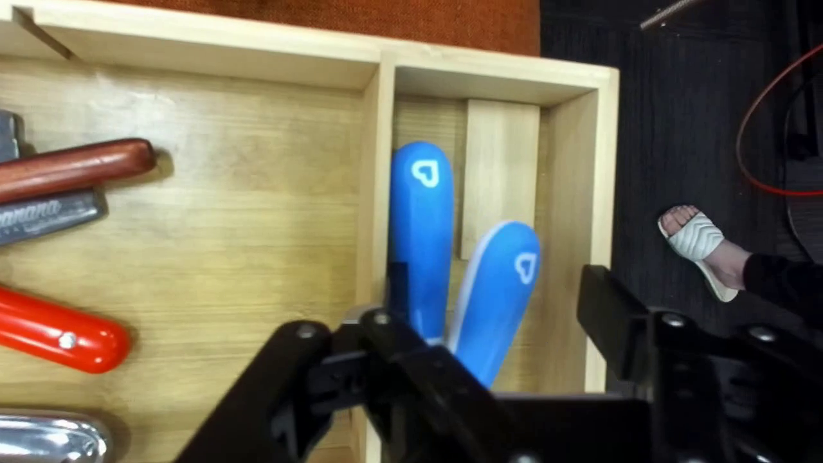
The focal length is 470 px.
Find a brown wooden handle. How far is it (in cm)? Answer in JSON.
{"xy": [78, 169], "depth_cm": 15.3}
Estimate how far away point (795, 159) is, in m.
1.110
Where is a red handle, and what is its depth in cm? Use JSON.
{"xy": [58, 332], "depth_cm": 16.0}
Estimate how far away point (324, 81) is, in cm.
17.6
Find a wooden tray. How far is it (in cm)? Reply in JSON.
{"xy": [604, 160], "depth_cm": 17.3}
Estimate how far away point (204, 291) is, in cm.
18.3
